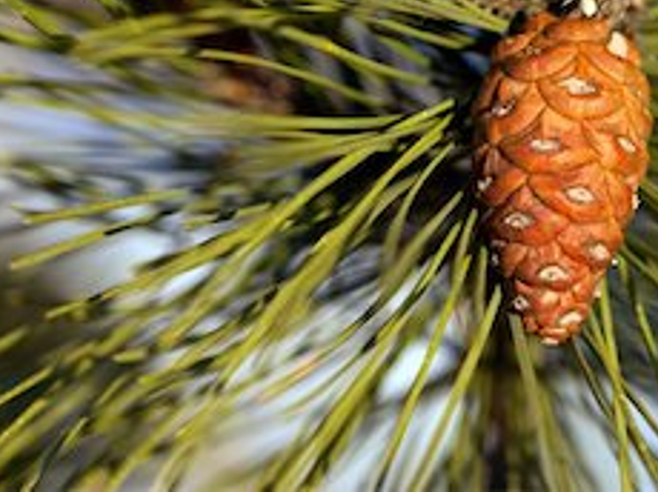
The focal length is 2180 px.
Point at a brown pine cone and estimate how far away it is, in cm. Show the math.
Location: (559, 164)
Edge pixels: (547, 341), (570, 18)
Apparent size = sqrt((570 - 547)**2 + (341 - 18)**2) = 324 px
Real size ~ 6.2 cm
Depth = focal length * real size / apparent size = 2180 * 6.2 / 324 = 41.7 cm
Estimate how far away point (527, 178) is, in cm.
41.5
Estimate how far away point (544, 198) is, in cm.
41.5
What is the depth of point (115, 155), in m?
0.486
